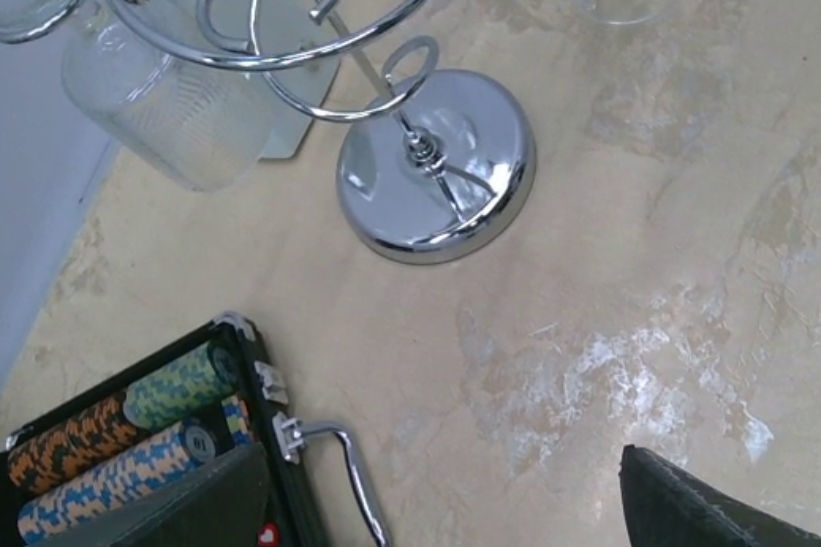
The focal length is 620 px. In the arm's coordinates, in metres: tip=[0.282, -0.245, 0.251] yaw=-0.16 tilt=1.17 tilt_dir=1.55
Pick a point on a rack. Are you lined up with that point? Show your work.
Rack: pixel (435, 174)
Where the gripper would land if lowered straight down: (580, 518)
Gap right in the picture ~ -0.082 m
Gap up in the picture ~ 0.228 m
Picture right, in the arm's axes = (cos(yaw), sin(yaw)) = (cos(-0.16), sin(-0.16)) = (0.987, -0.159)
Picture up, in the arm's axes = (-sin(yaw), cos(yaw)) = (0.159, 0.987)
Move = gap right * picture right + gap up * picture up = -0.082 * (0.987, -0.159) + 0.228 * (0.159, 0.987) = (-0.045, 0.238) m
Target = tip + move = (0.282, -0.245) + (-0.045, 0.238) = (0.237, -0.007) m
Distance to move = sqrt((-0.045)**2 + 0.238**2) = 0.242 m
Lined up (within 0.02 m)? 0.242 >= 0.02, so no
